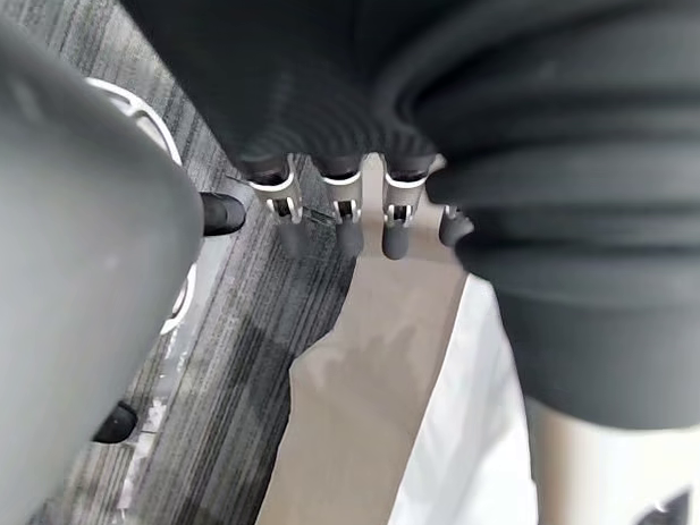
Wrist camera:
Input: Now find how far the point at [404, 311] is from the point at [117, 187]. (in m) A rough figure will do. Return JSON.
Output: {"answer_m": 0.25}
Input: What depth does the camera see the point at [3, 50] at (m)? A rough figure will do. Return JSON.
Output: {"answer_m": 0.12}
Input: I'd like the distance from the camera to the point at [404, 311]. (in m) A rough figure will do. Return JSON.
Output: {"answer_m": 0.34}
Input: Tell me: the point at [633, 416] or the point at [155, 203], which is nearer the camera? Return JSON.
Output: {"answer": "point at [633, 416]"}
